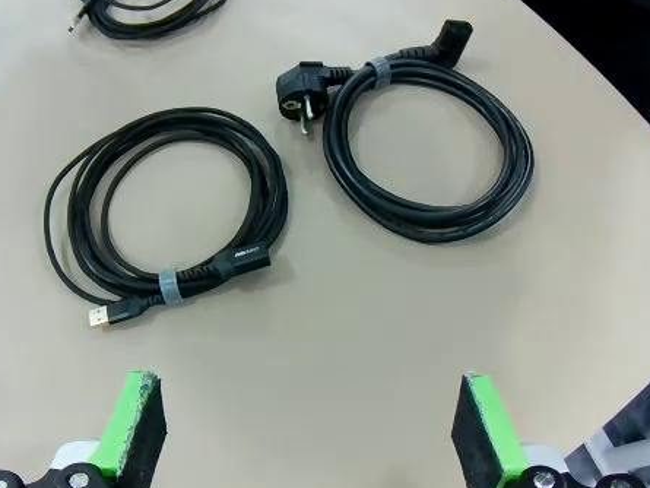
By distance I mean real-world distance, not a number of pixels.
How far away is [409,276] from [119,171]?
217 millimetres

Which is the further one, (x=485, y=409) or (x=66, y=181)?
(x=66, y=181)

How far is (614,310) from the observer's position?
312 mm

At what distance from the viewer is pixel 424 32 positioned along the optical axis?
42.5cm

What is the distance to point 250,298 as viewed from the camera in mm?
320

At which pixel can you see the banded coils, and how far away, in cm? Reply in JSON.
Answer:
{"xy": [165, 203], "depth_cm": 35.1}

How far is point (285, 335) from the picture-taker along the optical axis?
309 mm

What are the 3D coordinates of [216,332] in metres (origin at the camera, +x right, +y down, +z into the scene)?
(-0.065, 0.053, 0.310)

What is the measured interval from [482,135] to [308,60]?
0.494ft

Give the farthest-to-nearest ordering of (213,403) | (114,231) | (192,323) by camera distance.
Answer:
(114,231) → (192,323) → (213,403)

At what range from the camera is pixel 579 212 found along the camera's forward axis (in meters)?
0.345

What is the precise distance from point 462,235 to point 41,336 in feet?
0.919

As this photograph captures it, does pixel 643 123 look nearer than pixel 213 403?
No

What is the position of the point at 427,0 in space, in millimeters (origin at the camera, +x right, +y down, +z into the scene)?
(97, -223, 446)

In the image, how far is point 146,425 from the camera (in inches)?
4.35

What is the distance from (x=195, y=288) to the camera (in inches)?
12.30

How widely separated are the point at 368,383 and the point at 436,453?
0.056 m

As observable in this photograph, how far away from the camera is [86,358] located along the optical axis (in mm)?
301
